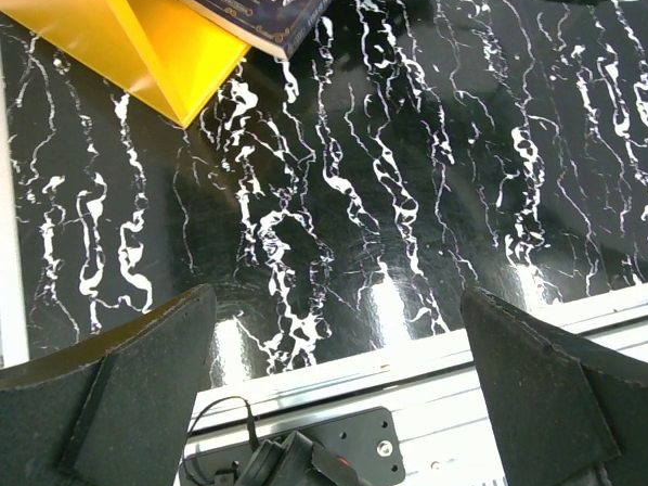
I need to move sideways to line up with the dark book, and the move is 80 millimetres left.
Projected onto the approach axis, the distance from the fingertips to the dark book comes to 374 millimetres.
